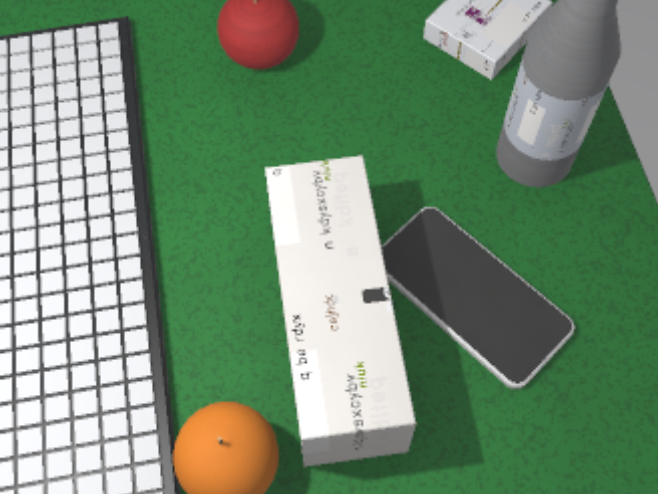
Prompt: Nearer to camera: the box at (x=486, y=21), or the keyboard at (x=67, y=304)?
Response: I'd say the keyboard.

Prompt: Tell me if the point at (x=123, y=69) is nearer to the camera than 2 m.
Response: yes

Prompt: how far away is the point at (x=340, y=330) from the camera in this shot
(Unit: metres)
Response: The point at (x=340, y=330) sits about 0.576 m away.

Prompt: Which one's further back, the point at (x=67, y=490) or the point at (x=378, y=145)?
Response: Looks like the point at (x=378, y=145).

